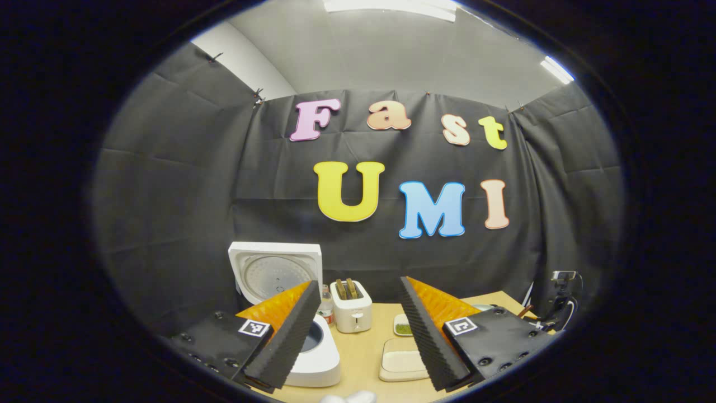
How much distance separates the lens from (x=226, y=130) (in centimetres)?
78.3

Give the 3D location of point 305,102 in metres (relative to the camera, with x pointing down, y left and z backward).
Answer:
(-0.751, 0.352, -0.963)

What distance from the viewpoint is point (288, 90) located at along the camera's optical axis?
215.6 centimetres

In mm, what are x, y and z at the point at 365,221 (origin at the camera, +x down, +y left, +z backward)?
(105, -34, -888)

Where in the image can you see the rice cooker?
(314, 352)

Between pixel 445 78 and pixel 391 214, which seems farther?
pixel 445 78

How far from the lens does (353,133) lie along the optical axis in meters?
0.929

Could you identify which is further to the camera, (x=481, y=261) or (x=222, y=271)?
(x=481, y=261)

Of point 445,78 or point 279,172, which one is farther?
point 445,78

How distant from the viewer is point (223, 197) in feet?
2.698

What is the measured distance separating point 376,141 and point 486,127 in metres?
0.788

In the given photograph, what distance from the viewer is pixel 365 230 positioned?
887 millimetres

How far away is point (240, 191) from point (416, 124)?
1151mm

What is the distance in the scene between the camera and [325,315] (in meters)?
0.555

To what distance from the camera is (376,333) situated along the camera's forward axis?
515 mm

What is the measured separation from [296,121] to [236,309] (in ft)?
4.606

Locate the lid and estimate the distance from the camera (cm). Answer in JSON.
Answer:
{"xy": [275, 271], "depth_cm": 42.6}

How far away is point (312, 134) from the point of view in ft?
3.117

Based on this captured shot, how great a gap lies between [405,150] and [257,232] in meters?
0.987
